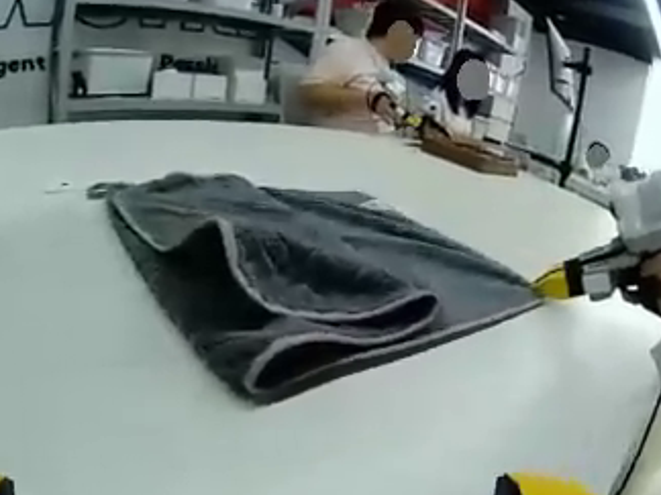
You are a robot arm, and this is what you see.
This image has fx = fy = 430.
nearest to cam (the surface at (139, 410)|the surface at (304, 17)): The surface at (139, 410)
estimated 3D distance, the surface at (139, 410) to the surface at (484, 19): 5.52 metres
the surface at (347, 123) depth estimate: 1.72 metres
viewer distance to the surface at (511, 13): 4.44 metres
farther one between the surface at (484, 19) and the surface at (464, 23): The surface at (484, 19)
range to the surface at (188, 100): 2.61 metres
